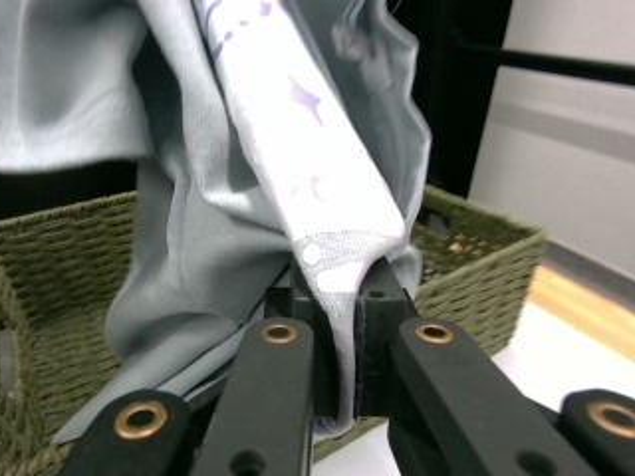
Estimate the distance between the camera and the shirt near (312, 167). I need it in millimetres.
97
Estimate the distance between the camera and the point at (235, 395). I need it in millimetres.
56
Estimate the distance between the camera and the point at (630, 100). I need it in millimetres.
1225
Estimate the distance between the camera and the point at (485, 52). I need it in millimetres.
1231
